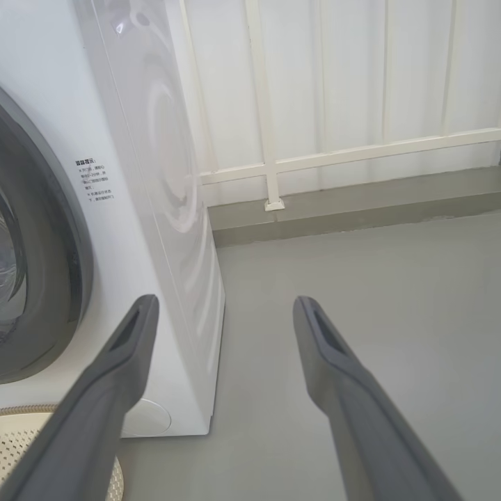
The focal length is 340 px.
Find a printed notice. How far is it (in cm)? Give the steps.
Position in the image: (94, 175)
Edge pixels: (88, 158), (101, 201)
Size in pixels = √((101 − 88)² + (201 − 158)²) = 45 px
Actual size ≈ 4.8 cm
Distance = focal length × actual size ÷ size in pixels = 340 × 4.8 ÷ 45 = 36.3 cm
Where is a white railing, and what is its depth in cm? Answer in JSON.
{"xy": [412, 147], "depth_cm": 123.9}
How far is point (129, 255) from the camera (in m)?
0.427
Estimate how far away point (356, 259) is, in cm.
107.2
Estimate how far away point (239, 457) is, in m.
0.585
